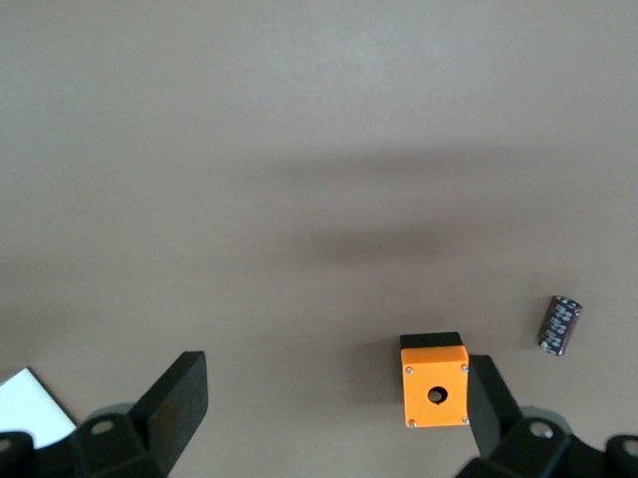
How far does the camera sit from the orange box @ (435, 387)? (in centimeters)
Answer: It's about 49.0 centimeters away.
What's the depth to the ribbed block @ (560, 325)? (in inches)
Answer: 19.8 inches from the camera.
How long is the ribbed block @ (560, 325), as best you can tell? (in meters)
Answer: It comes to about 0.067 meters.
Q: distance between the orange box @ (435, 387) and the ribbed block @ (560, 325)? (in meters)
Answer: About 0.159 meters apart.
